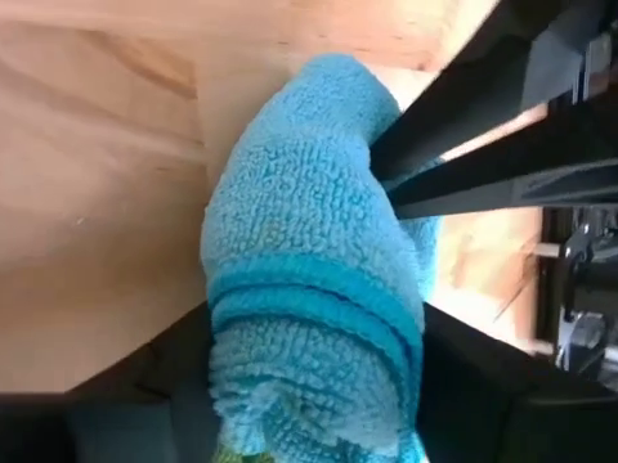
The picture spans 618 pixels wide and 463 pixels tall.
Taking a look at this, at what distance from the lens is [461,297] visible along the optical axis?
0.283 metres

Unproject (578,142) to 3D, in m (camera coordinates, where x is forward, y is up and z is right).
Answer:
(0.099, 0.020, 0.061)

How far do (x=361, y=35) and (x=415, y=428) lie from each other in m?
0.144

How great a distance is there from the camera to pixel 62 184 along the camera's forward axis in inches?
3.45

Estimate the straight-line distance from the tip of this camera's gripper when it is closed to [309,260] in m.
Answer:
0.034

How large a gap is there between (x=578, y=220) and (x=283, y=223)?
0.451 m

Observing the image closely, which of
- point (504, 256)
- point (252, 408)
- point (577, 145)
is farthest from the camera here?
point (504, 256)

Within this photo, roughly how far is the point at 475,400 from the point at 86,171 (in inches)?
3.61

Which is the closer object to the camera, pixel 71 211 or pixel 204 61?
pixel 71 211

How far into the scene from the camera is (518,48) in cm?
10.6

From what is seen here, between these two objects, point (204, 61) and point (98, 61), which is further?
point (204, 61)

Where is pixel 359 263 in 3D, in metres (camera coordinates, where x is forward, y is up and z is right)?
(0.080, -0.006, 0.009)

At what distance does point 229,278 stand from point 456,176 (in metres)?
0.067

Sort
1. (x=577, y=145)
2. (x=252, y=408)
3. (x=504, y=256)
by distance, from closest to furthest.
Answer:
(x=252, y=408) → (x=577, y=145) → (x=504, y=256)

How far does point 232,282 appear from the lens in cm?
8.1

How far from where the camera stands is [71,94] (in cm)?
8.7

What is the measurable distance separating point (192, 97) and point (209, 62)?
12mm

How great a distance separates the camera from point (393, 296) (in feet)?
0.265

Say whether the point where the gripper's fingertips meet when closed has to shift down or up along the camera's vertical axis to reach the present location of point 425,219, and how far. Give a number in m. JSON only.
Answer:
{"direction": "up", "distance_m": 0.023}

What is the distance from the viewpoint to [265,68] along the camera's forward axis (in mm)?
131

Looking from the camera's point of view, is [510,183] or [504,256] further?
[504,256]

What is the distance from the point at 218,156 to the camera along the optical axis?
0.120 meters

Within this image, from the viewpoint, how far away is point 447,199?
0.115 metres

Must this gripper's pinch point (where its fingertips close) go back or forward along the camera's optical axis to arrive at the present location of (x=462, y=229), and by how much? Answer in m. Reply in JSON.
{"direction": "forward", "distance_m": 0.163}

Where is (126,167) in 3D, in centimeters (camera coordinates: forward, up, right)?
(9.9, 1.6, -4.5)

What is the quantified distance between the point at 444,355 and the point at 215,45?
0.098 metres

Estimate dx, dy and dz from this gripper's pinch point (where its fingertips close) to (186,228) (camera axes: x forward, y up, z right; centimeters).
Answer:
(0.4, 2.0, -3.7)
